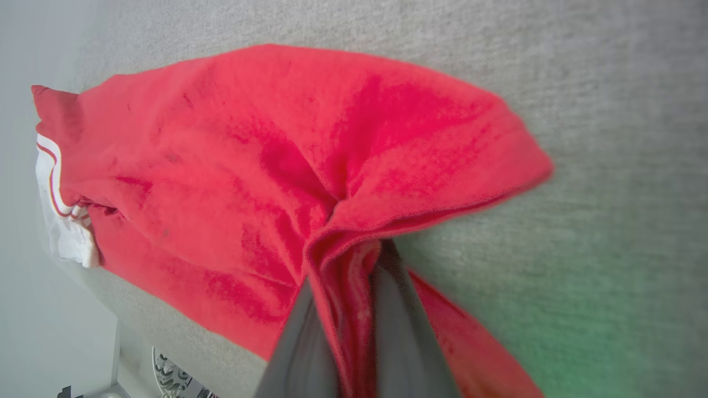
Judge whether pixel 448,52 lies more than 19 cm away from the camera. Answer in JSON.
=> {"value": false}
Is it the case that pixel 620,103 lies farther from the camera than pixel 164,28? Answer in JSON.
=> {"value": false}
Range to pixel 641,80, in centimetres? Round it. Answer in JSON.
=> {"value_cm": 7}
So how far away from us is pixel 474,123 in this picture, in centimetres? Round it. Answer in JSON.
=> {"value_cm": 8}
Of the two, pixel 137,97 and pixel 612,233, which is closest to the camera? Answer in JSON.
=> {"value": "pixel 612,233"}
